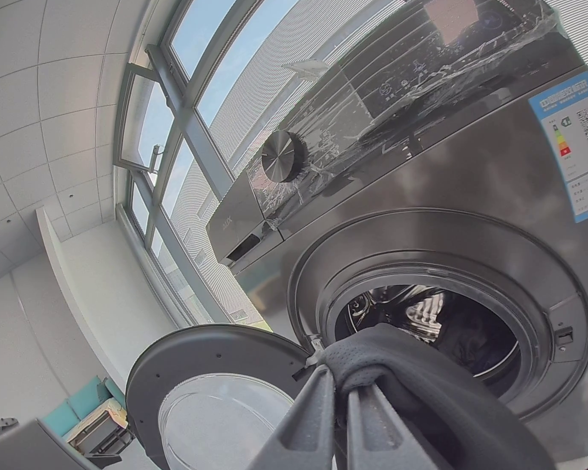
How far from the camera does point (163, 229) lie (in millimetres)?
2617

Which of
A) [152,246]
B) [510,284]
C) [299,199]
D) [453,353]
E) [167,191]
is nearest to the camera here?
[510,284]

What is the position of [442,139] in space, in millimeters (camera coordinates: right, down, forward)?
(118, -82, 148)

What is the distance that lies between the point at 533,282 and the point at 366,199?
0.194 metres

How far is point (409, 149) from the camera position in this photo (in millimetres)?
168

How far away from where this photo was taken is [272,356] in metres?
0.360

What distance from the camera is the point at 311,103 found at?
216mm

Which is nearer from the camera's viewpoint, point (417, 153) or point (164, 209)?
point (417, 153)

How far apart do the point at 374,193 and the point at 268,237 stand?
0.579ft

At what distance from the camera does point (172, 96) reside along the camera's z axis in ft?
5.053

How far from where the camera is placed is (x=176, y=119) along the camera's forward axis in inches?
60.85

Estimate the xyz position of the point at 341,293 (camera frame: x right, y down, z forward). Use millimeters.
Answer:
(64, 82, 293)

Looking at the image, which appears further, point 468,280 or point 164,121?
point 164,121

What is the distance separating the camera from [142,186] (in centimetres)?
267.1

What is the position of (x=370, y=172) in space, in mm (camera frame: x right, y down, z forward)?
(71, -61, 199)

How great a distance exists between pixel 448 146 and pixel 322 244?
0.182 m

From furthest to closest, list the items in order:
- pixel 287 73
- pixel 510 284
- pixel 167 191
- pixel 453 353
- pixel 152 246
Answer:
pixel 152 246
pixel 167 191
pixel 287 73
pixel 453 353
pixel 510 284

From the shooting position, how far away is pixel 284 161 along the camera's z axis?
241 mm

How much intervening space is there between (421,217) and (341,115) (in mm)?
125

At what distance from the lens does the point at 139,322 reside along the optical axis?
2.948 metres

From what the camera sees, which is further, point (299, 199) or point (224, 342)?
point (224, 342)

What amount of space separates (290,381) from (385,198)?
35.5 centimetres

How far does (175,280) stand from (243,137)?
9.024 ft
